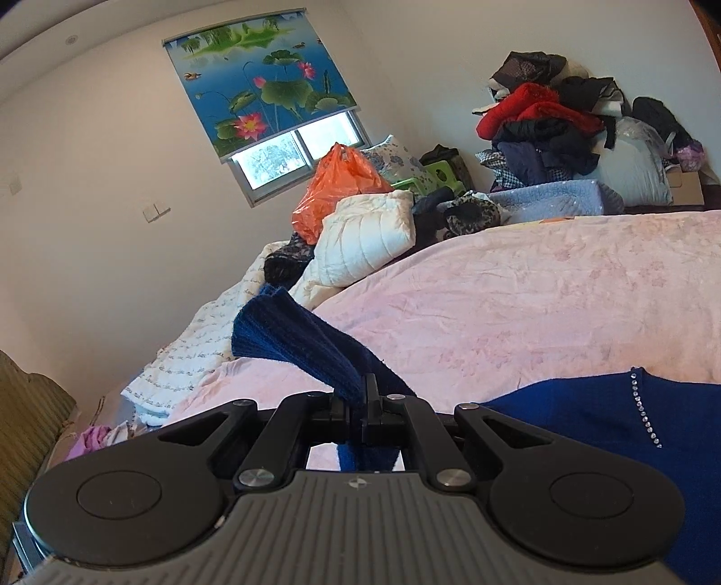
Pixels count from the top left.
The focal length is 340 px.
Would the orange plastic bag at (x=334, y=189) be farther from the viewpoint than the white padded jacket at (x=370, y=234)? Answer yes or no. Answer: yes
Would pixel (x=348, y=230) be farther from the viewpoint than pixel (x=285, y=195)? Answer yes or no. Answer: no
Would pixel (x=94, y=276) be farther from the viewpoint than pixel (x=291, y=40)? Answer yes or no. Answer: no
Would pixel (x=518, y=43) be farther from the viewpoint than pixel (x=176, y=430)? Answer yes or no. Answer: yes
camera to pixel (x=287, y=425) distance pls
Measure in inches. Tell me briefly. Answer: Around 3.0 inches.
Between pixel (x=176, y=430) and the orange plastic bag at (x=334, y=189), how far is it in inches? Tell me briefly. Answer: It's about 45.1 inches.
